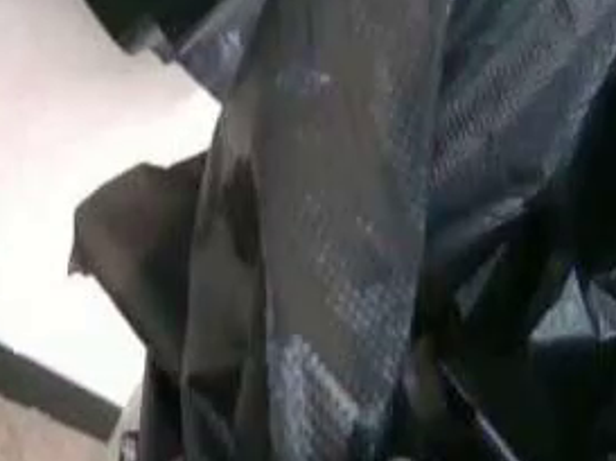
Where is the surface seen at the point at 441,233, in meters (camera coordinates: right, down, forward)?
(0.024, 0.001, 0.143)

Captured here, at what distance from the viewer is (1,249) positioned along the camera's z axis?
539 mm

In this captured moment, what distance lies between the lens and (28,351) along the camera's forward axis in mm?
664

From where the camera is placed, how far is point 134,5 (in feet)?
0.907

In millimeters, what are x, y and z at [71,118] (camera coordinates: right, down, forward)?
(-154, -55, 462)

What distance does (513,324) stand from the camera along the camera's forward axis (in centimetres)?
14.7

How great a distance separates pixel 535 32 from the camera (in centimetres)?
13.8

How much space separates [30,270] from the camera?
0.570 metres

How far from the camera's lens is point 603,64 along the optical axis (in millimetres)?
144

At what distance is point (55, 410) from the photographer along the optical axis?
749mm

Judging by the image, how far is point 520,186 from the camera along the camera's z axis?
144 mm

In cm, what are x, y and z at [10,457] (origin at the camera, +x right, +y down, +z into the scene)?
(-29.3, 16.7, 67.5)
